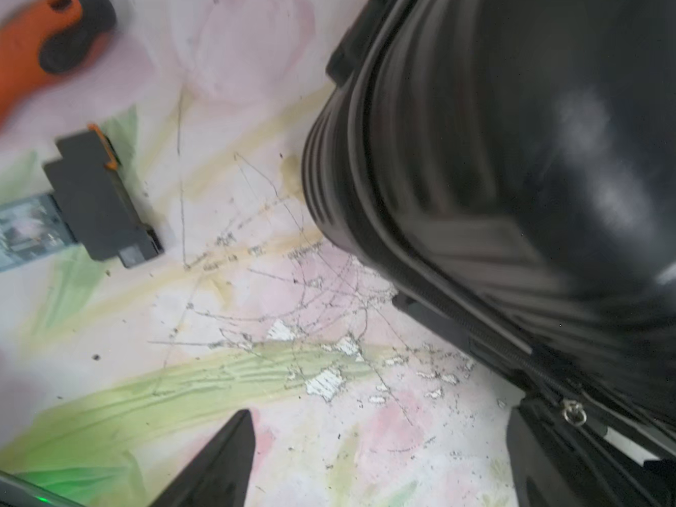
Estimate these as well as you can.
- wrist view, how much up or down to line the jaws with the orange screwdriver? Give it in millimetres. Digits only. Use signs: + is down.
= -93
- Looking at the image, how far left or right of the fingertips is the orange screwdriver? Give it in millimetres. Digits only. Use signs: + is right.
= -172
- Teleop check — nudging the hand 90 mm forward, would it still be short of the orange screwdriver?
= Yes.
